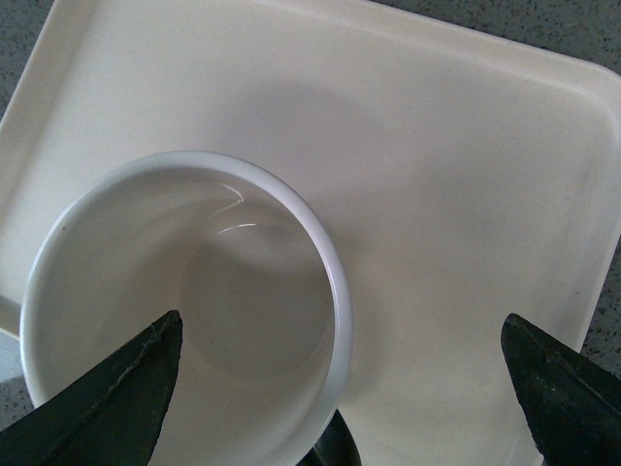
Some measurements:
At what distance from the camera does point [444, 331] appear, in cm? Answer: The camera is 17.8 centimeters from point [444, 331].
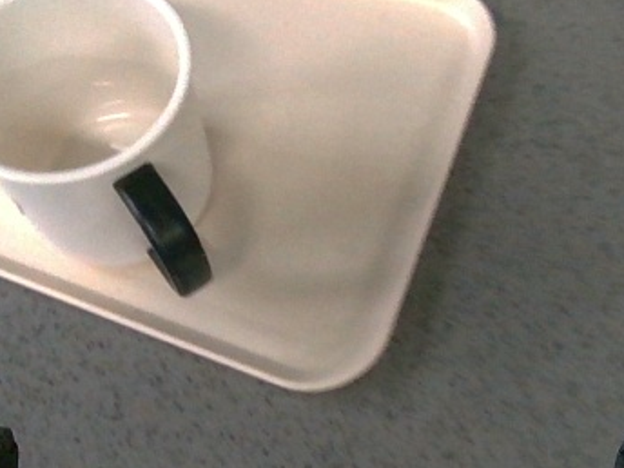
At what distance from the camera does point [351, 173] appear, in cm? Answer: The camera is 34.4 centimeters from point [351, 173].
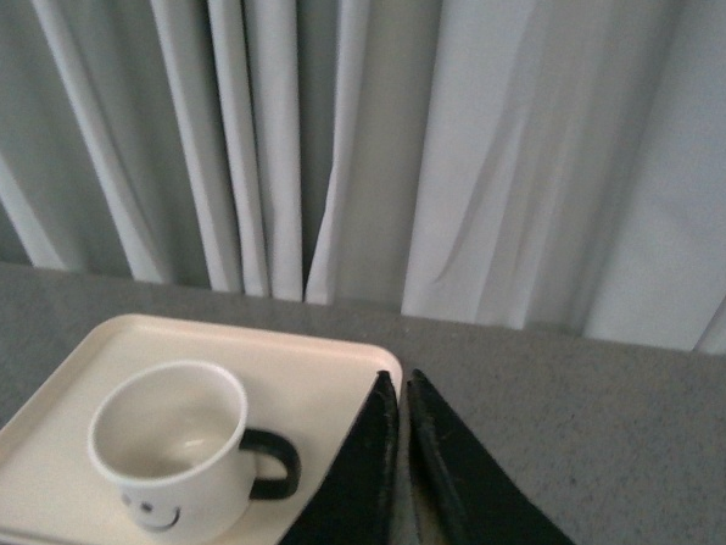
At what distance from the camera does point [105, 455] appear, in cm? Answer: The camera is 28.6 centimeters from point [105, 455].
